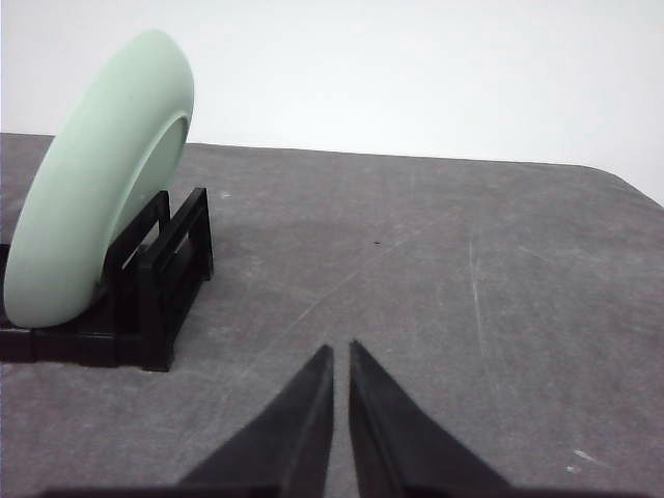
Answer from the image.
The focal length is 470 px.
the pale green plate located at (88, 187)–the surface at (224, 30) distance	50 cm.
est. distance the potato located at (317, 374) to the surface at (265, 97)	Potato not visible.
